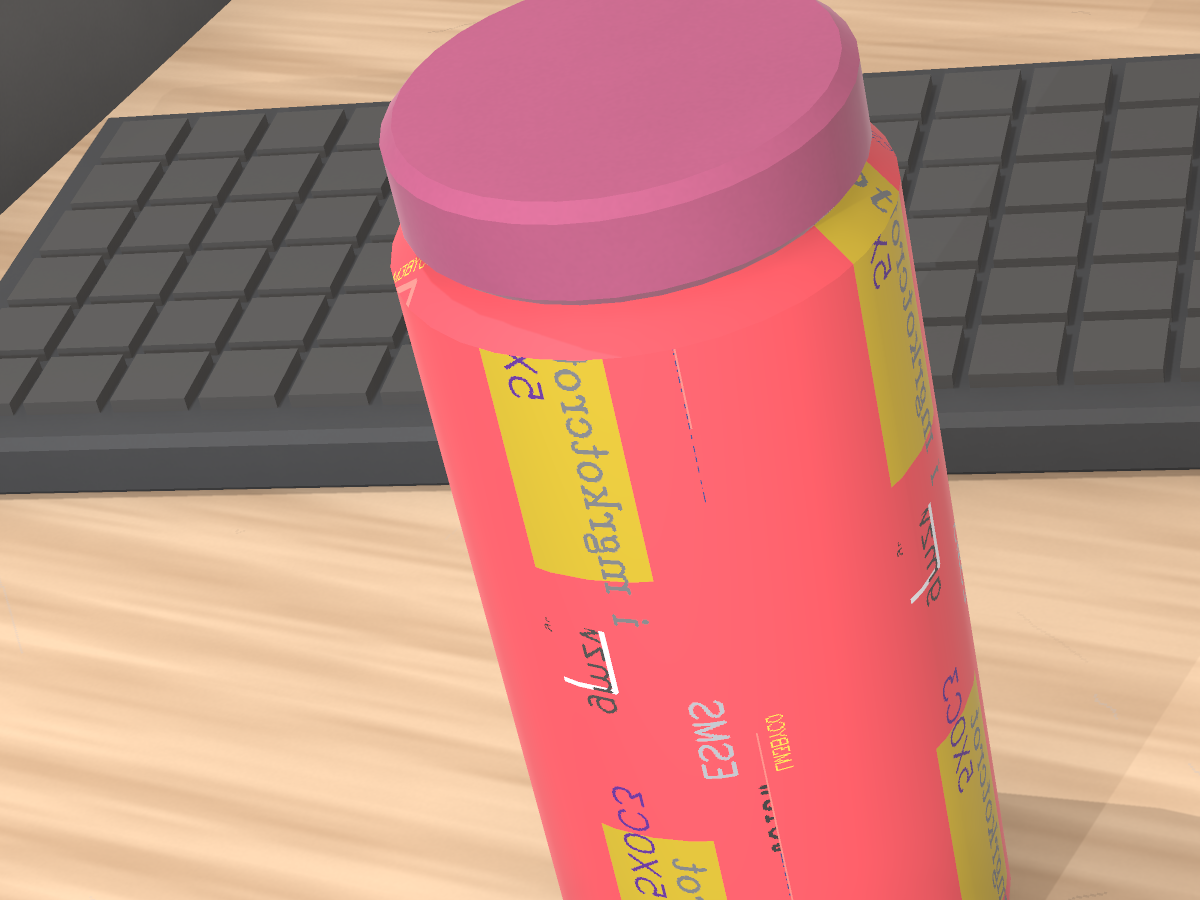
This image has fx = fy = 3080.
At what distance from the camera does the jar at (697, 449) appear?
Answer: Roughly 38.4 cm.
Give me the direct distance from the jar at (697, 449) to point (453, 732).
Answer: About 16.0 cm.
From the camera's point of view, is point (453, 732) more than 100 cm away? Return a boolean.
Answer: false
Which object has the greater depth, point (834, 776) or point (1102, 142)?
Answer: Point (1102, 142) is further away.
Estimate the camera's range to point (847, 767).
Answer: Around 41.9 cm.
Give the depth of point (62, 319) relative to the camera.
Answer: I'd say 63.8 cm.
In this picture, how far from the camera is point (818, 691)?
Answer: Roughly 41.0 cm from the viewpoint.
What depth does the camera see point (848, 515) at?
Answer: Roughly 39.9 cm from the viewpoint.
